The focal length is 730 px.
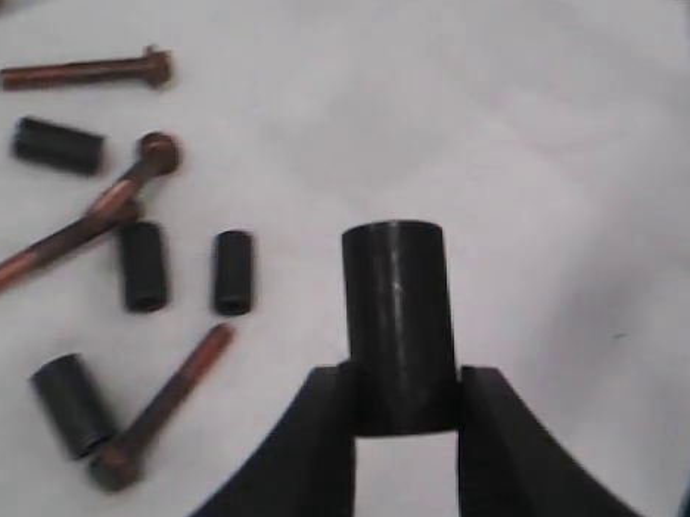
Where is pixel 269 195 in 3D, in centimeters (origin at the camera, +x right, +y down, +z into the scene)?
(-3.8, -3.2, 36.6)

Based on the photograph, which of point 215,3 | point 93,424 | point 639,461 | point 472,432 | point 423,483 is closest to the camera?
point 472,432

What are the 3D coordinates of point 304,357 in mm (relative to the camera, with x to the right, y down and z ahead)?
(-18, 44, 333)

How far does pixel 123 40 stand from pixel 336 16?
0.129 m

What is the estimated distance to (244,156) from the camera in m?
0.371

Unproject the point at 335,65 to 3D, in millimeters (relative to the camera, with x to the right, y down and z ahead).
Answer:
(-6, -113, 422)

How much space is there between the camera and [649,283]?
1.399 ft

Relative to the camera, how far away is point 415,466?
12.84 inches

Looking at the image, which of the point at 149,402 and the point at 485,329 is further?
the point at 485,329

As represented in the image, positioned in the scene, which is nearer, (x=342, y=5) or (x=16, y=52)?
(x=16, y=52)

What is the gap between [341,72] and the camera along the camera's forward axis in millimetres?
421

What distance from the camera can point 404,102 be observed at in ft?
1.401

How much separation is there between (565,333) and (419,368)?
29.5cm

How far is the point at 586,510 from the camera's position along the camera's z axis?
7.5 centimetres

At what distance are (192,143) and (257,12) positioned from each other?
0.344 feet

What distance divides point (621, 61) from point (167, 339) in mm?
388

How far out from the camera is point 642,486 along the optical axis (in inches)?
14.19

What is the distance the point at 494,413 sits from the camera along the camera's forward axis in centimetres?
9.7

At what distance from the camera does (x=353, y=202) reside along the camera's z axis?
381 millimetres

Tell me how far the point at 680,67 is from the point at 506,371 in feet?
1.066

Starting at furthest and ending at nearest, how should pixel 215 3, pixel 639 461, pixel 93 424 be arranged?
pixel 215 3
pixel 639 461
pixel 93 424

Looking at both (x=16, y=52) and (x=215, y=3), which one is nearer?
(x=16, y=52)

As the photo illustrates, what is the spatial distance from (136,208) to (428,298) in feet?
0.765
